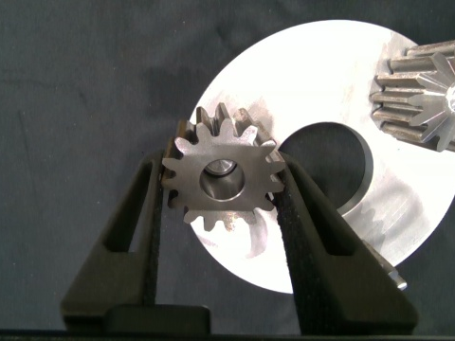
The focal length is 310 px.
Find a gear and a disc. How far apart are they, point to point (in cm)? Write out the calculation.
Gear: pixel (220, 169), depth ≈ 12.0 cm
Disc: pixel (300, 80), depth ≈ 13.7 cm
Gap in the image plane ≈ 5.5 cm
Depth gap = 13.7 − 12.0 = 1.7 cm
Distance = √(gap in the image plane² + depth gap²) = √(5.5² + 1.7²) = 5.8 cm
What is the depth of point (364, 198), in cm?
15.4
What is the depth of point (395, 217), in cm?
15.6
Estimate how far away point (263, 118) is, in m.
0.14
